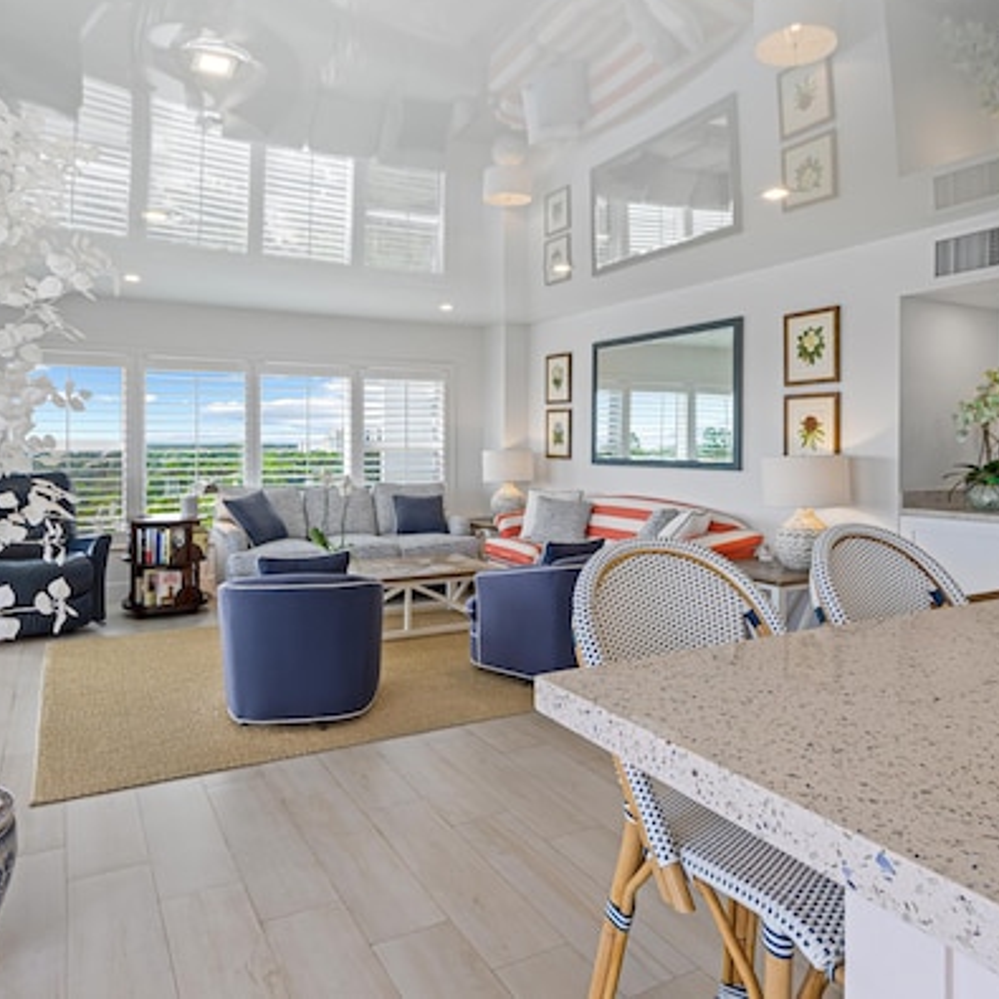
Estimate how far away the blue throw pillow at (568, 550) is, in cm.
421.9
